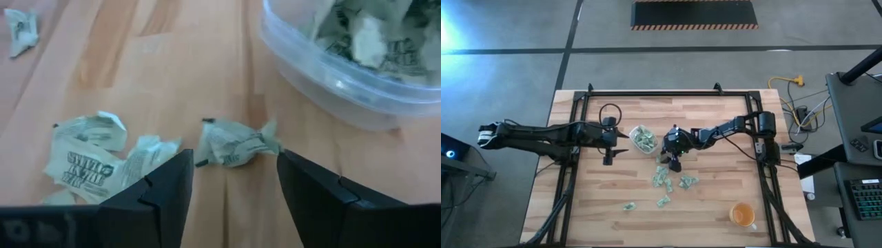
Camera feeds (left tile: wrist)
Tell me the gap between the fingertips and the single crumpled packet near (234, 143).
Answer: About 9 mm.
